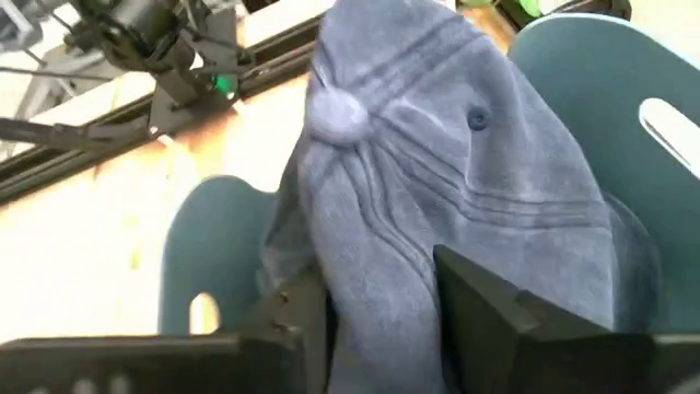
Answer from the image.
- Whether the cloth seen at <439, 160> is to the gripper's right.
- Yep
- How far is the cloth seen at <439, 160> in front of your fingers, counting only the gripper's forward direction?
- Approx. 0.008 meters
